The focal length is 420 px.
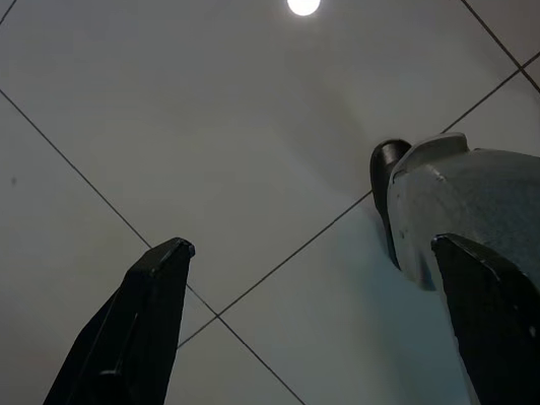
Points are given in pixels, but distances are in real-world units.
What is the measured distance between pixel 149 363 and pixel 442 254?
77 millimetres

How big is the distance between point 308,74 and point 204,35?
151mm

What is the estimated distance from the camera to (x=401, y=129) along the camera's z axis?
55.1cm

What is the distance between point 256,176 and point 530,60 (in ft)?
1.249

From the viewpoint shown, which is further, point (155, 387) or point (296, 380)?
point (296, 380)

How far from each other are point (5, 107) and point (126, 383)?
70.2cm

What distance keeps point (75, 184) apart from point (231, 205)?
0.836 feet

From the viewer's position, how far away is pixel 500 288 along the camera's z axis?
0.080 metres

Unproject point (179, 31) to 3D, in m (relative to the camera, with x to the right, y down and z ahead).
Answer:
(-0.125, -0.234, 0.563)

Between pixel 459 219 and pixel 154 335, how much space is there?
0.115 meters

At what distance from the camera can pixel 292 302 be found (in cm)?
64.9

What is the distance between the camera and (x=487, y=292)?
84 mm

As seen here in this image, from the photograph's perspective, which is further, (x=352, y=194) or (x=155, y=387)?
(x=352, y=194)

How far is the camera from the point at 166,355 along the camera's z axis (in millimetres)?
89

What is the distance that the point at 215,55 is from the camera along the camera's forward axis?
1.844 feet

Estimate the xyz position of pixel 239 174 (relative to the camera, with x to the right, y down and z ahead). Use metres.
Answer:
(-0.045, -0.041, 0.598)

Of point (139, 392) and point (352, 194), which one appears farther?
point (352, 194)

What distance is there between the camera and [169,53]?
57.3cm

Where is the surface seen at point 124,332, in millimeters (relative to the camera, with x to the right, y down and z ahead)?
(-26, 23, 73)

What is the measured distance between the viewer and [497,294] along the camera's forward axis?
8.0 centimetres

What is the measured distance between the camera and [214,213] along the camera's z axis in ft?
2.033
